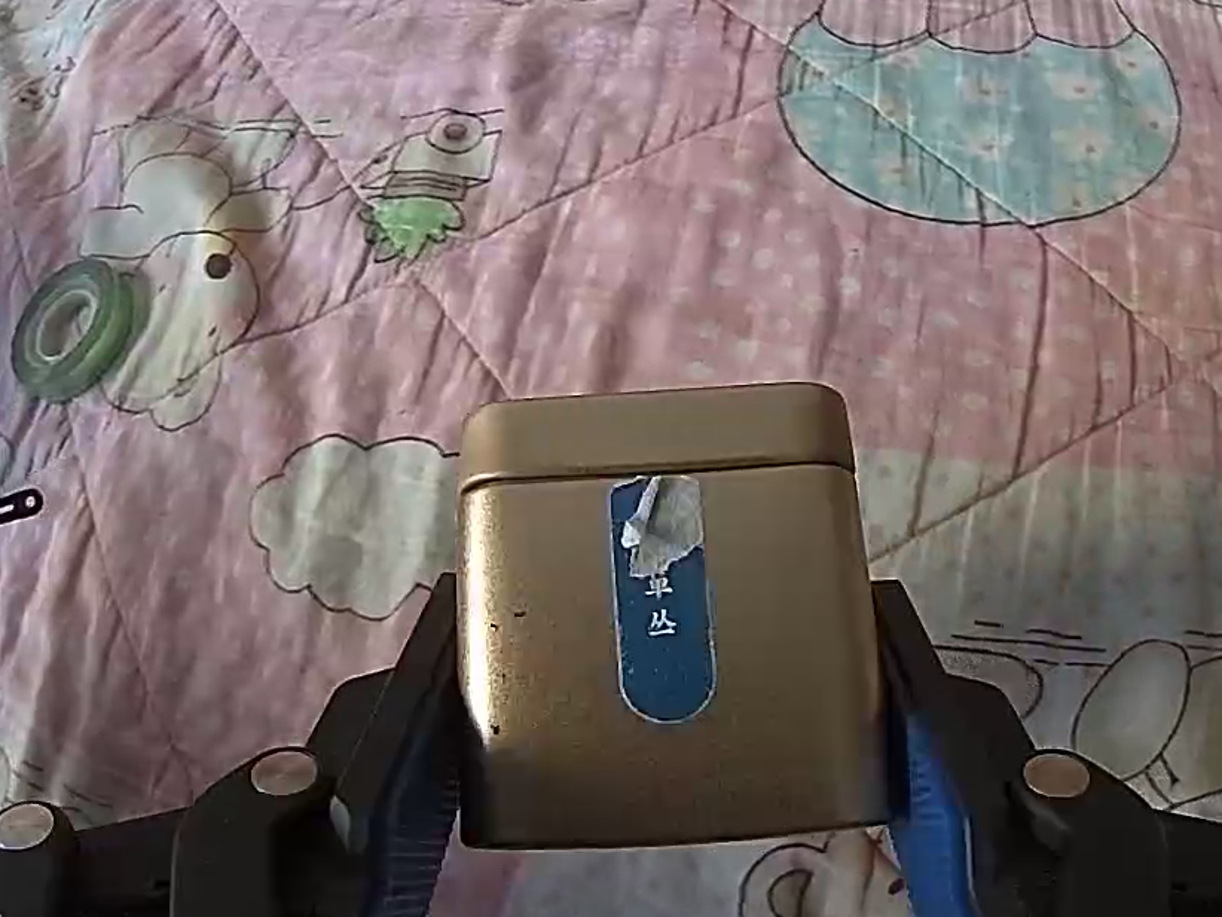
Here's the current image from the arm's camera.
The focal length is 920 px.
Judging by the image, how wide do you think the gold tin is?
Roughly 44 mm.
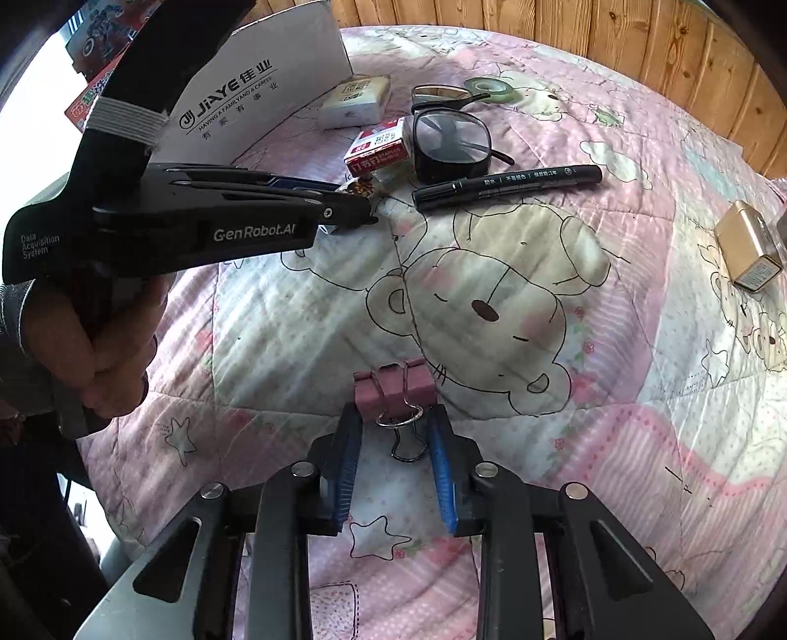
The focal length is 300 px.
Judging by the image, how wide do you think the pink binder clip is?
Roughly 31 mm.
